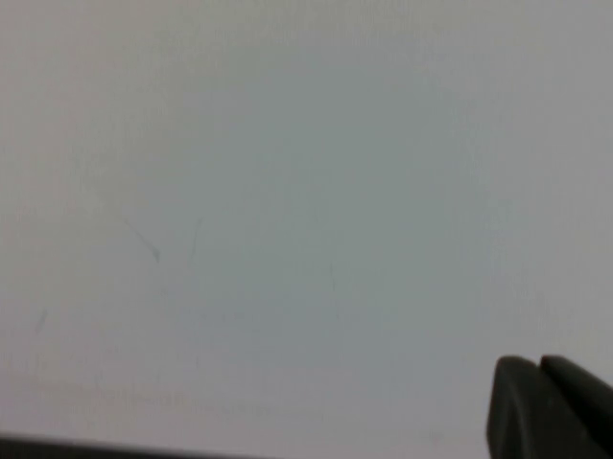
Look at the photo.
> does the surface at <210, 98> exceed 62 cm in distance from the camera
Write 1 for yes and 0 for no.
0
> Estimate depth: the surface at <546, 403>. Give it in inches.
3.7 in
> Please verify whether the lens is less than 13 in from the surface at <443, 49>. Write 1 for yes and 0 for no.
0
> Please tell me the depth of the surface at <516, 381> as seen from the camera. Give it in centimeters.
10.2 cm
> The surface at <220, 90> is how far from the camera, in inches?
16.5 in
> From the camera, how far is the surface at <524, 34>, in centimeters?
41.3 cm
